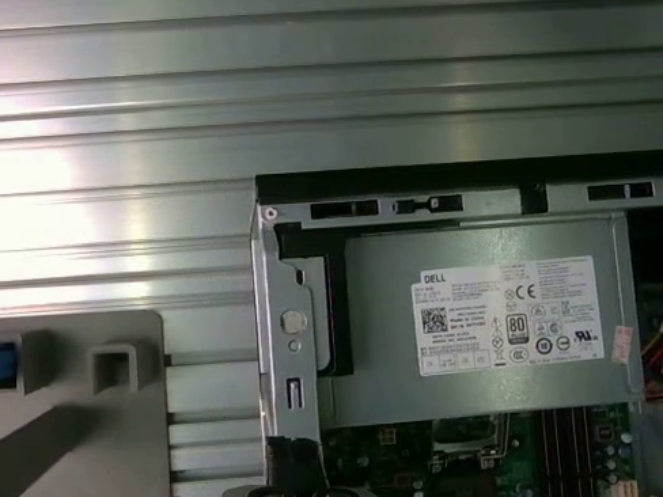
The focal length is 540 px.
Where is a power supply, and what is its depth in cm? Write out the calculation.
Pixel: (476, 318)
Edge pixels: (352, 330), (633, 305)
Apparent size = √((633 − 352)² + (330 − 305)²) = 282 px
Real size ≈ 11.8 cm
Depth = focal length × real size ÷ apparent size = 540 × 11.8 ÷ 282 = 22.6 cm
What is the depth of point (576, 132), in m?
0.388
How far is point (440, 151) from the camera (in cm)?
38.4
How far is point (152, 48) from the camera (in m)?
0.383
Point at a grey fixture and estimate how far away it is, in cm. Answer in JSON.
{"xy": [97, 428], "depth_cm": 36.1}
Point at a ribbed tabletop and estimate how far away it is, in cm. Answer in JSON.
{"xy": [233, 87], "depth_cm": 38.3}
